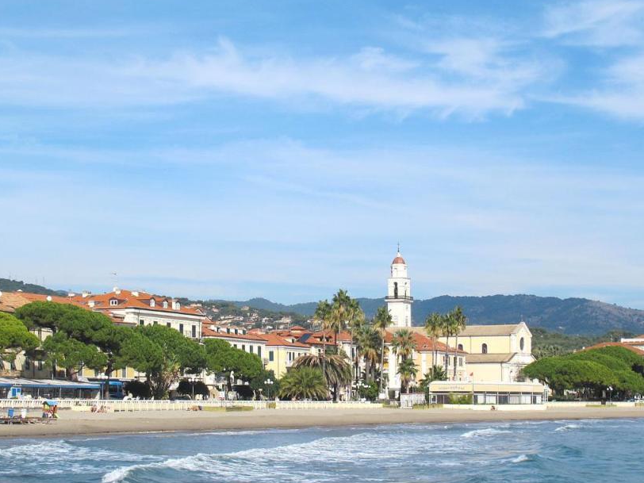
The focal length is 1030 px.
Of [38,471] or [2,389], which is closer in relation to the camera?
[38,471]

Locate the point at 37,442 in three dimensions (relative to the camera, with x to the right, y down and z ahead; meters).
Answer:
(-13.14, 9.28, 47.66)

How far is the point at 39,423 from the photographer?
2192 inches

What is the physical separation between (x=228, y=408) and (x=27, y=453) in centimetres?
3694

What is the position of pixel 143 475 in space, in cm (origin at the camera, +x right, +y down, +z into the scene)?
(-589, 772, 3389)

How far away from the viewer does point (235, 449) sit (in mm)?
47570

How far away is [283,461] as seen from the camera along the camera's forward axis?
41211mm

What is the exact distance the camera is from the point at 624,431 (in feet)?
241

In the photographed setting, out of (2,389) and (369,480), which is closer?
(369,480)

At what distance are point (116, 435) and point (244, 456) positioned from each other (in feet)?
44.9

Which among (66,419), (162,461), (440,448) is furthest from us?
(66,419)

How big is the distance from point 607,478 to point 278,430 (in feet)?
103

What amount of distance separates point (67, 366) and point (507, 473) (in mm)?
47583

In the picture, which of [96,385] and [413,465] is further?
[96,385]

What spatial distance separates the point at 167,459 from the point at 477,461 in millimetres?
13105

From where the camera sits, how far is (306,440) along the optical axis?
55.6 metres

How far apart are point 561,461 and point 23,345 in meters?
44.7

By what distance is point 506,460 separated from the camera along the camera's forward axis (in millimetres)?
43857

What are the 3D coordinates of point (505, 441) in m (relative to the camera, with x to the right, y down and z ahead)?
(10.70, 11.65, 59.45)

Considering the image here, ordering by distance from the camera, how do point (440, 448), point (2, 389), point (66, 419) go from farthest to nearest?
point (2, 389), point (66, 419), point (440, 448)

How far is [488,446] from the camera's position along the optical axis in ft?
176

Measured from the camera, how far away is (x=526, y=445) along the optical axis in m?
56.0

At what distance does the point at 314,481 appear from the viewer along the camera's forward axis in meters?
34.3
